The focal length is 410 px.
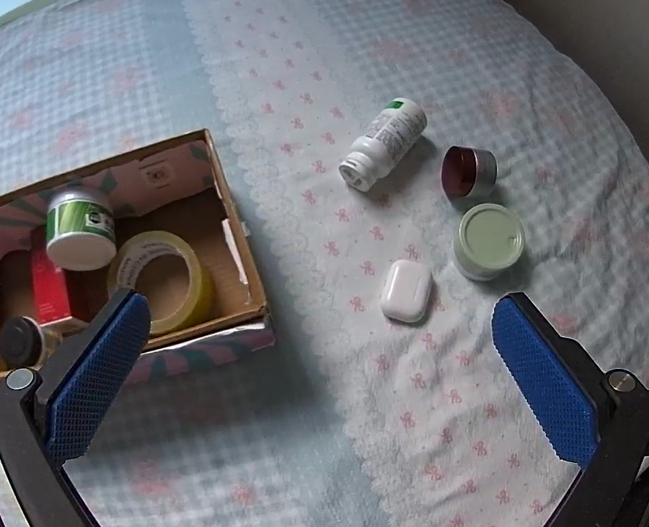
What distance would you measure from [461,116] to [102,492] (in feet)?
1.879

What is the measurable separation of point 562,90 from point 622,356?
365 mm

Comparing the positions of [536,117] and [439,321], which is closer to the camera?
[439,321]

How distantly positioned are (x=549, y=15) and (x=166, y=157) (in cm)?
76.7

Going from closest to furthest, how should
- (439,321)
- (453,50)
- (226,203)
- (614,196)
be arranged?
(226,203), (439,321), (614,196), (453,50)

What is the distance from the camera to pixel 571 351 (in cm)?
8.4

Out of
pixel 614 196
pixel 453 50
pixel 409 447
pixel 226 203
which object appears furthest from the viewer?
pixel 453 50

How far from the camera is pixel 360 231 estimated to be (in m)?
0.409

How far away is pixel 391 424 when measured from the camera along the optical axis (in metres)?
0.348

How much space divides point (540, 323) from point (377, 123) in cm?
34.2

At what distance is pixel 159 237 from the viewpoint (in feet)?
1.159

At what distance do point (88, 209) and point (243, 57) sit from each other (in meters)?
0.287

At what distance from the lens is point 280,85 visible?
0.454 metres

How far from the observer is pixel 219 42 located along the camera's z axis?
47.4 cm

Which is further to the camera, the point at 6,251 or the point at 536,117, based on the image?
the point at 536,117

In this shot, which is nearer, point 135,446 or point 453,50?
point 135,446

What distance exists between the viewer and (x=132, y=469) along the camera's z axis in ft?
1.061

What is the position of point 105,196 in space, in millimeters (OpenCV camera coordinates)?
(-210, -56, 347)

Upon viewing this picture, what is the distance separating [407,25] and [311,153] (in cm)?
25.4

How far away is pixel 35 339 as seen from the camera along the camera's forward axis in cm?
31.2

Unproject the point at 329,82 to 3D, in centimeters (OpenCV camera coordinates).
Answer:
(0.6, -21.8, 45.9)

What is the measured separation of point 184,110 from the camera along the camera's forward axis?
1.442ft

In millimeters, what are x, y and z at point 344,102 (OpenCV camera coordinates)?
(24, -188, 451)
